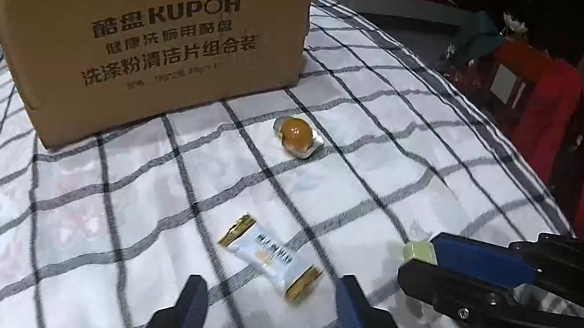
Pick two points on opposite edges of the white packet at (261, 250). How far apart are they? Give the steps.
Actual size ~ 5.8 cm
Edge pixels: (231, 226), (310, 289)
Apparent size = sqrt((310 - 231)**2 + (289 - 226)**2) = 101 px
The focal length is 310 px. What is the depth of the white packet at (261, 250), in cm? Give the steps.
Distance = focal length * actual size / apparent size = 310 * 5.8 / 101 = 17.8 cm
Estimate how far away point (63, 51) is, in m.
0.153
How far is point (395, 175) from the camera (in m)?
0.226
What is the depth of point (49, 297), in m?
0.146
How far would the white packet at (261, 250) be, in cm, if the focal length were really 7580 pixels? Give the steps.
Distance = focal length * actual size / apparent size = 7580 * 5.8 / 101 = 435.3 cm
